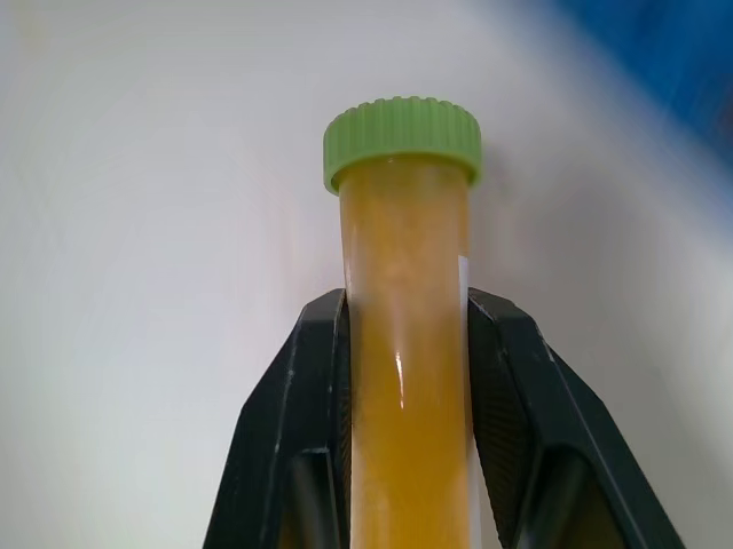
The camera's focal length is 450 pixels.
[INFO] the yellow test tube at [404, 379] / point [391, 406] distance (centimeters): 0.6
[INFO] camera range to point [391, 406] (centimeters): 8.0
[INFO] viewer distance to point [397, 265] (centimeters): 8.3
